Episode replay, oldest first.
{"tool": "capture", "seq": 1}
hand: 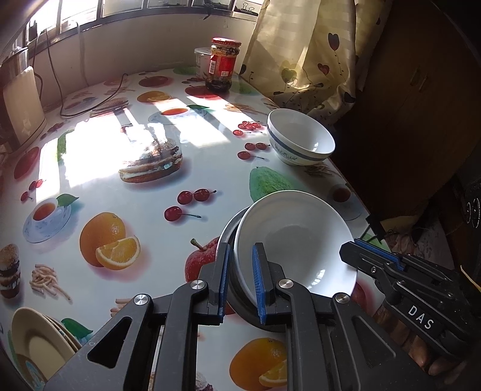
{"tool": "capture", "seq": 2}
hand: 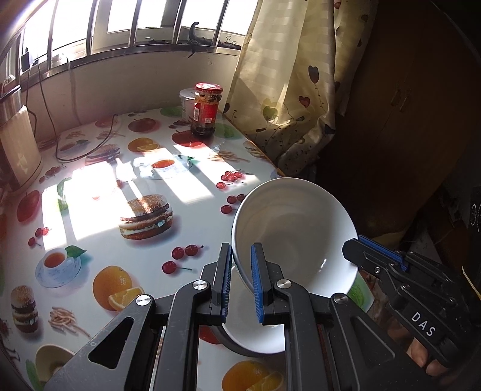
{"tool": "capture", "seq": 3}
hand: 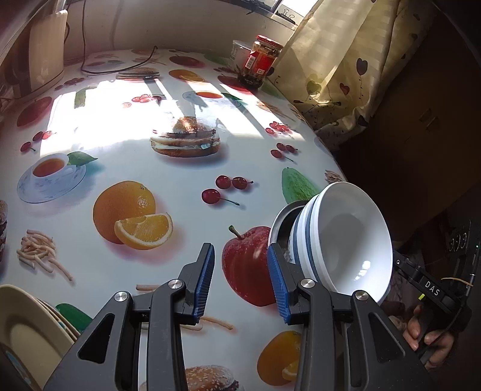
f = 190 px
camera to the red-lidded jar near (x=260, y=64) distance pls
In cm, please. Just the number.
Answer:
33.6
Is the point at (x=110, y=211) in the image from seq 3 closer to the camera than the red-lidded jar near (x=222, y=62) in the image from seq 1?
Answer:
Yes
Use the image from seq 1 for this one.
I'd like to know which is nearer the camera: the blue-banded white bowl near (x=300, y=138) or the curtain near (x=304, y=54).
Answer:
blue-banded white bowl
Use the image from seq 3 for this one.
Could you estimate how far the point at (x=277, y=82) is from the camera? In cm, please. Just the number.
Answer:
51.9
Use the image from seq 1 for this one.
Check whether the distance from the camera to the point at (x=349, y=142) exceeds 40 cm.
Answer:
Yes
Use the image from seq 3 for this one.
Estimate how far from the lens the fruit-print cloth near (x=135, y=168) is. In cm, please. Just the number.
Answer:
17.4
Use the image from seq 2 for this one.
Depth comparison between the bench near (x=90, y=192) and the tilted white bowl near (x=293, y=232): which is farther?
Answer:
bench
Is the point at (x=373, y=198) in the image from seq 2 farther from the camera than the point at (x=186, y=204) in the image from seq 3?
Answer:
Yes
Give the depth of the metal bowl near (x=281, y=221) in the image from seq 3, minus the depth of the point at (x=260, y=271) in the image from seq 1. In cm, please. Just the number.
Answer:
7.4
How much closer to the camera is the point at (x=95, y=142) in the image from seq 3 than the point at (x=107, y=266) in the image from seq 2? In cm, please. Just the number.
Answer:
3.9
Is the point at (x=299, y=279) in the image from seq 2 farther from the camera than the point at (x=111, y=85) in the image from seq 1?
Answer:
No
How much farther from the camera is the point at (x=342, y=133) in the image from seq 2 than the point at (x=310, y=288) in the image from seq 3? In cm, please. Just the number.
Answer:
76.3
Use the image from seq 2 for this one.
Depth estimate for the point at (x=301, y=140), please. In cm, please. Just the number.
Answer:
60.2
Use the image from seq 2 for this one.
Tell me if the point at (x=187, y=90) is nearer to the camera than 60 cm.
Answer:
Yes
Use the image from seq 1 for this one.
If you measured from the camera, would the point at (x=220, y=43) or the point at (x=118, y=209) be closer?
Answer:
point at (x=118, y=209)
